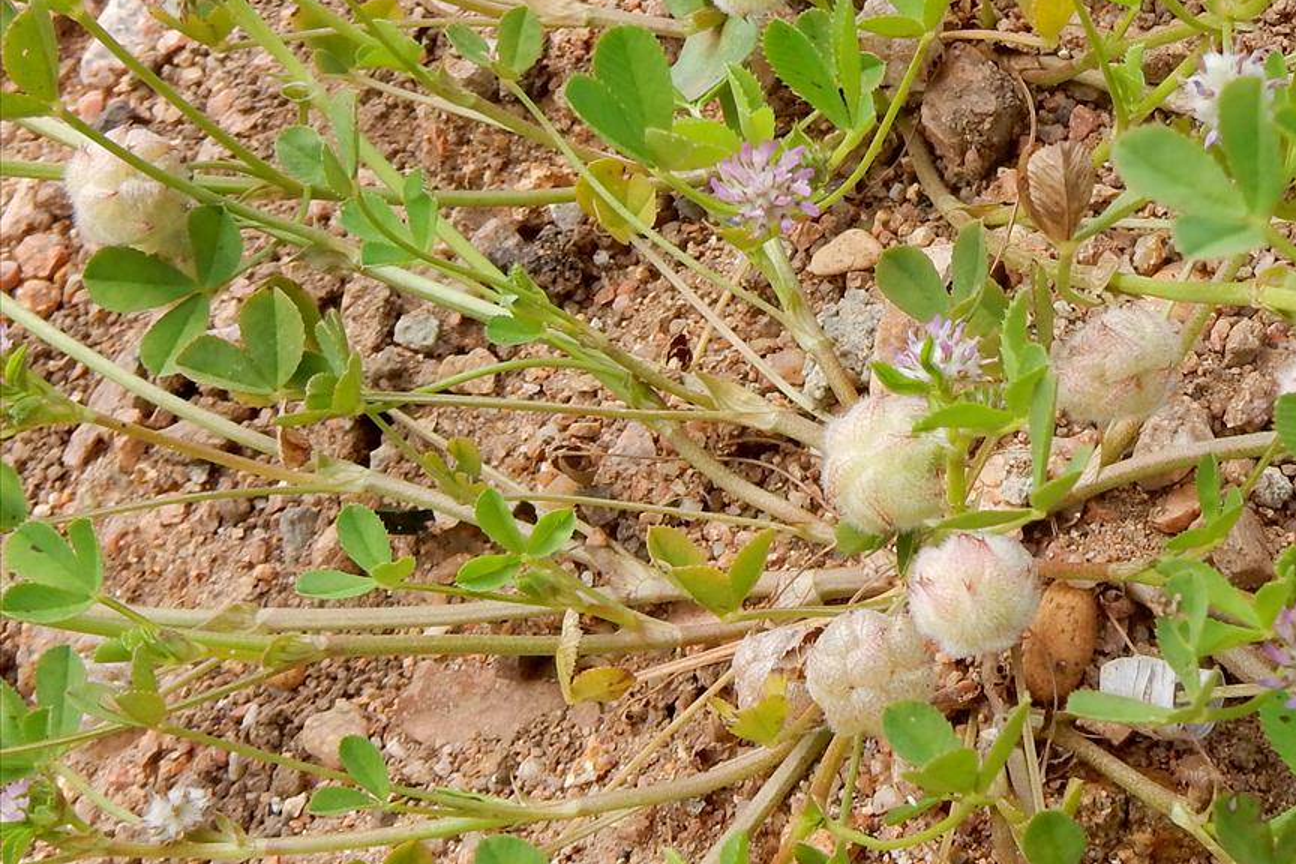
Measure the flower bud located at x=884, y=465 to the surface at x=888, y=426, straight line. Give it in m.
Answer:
0.004 m
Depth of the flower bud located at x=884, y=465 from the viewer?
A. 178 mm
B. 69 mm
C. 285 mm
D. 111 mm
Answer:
A. 178 mm
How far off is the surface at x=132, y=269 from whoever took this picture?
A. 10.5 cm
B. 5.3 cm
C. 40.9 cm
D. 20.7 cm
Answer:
D. 20.7 cm
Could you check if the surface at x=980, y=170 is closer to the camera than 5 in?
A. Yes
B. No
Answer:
B. No
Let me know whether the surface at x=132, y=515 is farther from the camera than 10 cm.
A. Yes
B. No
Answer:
A. Yes
